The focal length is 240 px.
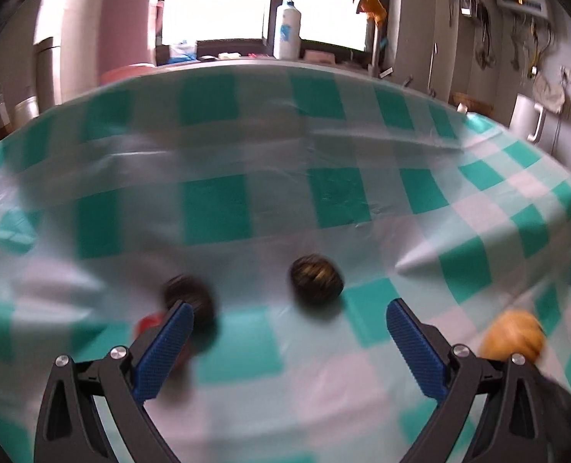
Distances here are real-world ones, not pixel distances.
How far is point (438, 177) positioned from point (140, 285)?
343 millimetres

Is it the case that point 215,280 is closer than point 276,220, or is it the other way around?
point 215,280

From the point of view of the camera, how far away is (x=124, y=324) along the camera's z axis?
145mm

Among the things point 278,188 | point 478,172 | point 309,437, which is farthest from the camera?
point 478,172

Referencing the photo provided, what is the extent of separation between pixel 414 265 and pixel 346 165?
0.388 ft

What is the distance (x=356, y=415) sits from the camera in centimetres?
10.8

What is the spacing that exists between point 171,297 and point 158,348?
7.4cm

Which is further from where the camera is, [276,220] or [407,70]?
[407,70]

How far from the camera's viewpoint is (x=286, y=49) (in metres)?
0.67

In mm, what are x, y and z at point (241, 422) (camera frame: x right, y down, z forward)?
(-27, 112, 104)

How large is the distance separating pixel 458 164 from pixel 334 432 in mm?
344

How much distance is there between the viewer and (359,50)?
76.0 centimetres

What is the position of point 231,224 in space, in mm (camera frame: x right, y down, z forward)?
(-43, -6, 189)

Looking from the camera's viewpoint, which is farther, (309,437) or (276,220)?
(276,220)

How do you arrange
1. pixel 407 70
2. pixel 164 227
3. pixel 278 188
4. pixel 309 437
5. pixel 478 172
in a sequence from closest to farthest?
pixel 309 437, pixel 164 227, pixel 278 188, pixel 478 172, pixel 407 70

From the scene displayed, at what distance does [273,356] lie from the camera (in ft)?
0.47

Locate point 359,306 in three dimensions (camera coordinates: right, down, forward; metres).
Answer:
(0.060, 0.060, 0.177)

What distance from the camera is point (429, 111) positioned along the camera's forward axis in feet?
0.91

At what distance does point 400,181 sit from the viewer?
0.24m

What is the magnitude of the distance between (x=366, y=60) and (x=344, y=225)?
0.98 meters

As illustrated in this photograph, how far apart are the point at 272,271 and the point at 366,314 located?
0.08 metres

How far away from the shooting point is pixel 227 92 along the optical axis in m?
0.20

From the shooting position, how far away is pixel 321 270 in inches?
6.80
